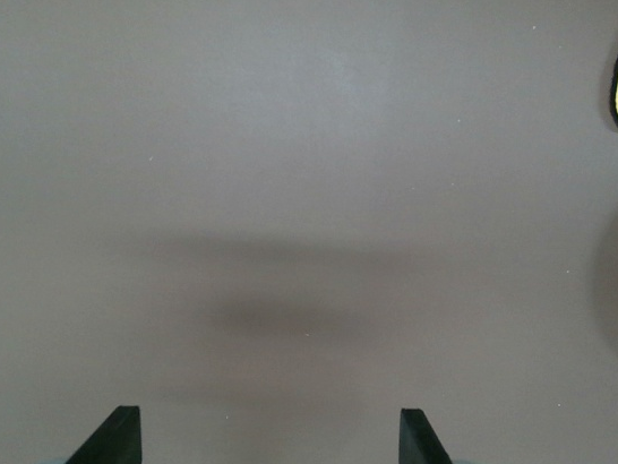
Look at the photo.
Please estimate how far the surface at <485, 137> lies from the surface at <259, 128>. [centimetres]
Approximately 26.9 cm.
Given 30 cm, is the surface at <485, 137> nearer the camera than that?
No.
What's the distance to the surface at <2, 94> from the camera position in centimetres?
Approximately 51.1 cm.
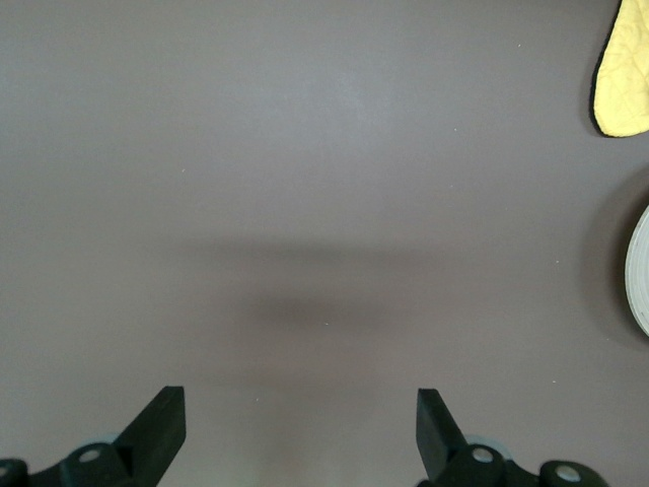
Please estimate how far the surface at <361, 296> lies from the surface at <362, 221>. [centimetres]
Approximately 10.9 cm.
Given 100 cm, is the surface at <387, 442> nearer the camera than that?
Yes.
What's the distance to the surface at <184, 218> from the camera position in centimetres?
Approximately 54.5 cm.
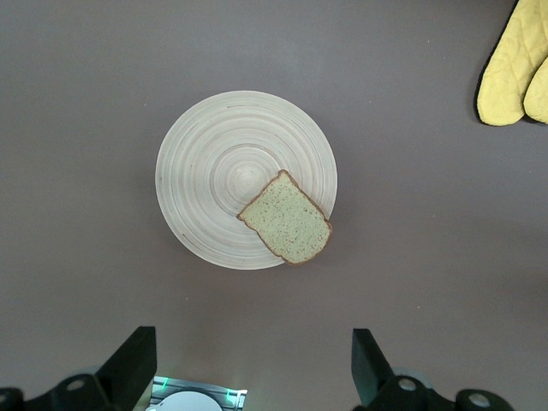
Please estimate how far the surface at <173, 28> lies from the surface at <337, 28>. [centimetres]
Approximately 25.8 cm.
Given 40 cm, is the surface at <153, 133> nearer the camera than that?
No.
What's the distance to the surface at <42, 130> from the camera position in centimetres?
Approximately 54.4 cm.
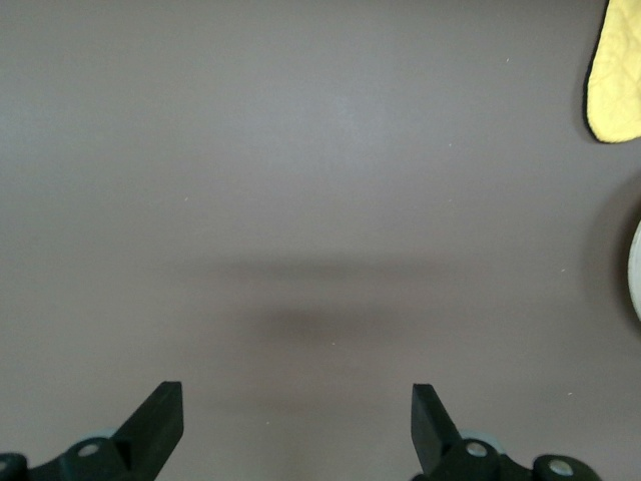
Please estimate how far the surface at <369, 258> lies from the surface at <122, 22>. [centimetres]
Approximately 45.4 cm.
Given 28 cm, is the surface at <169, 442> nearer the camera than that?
Yes.
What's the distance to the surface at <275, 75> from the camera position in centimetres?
Approximately 51.3 cm.
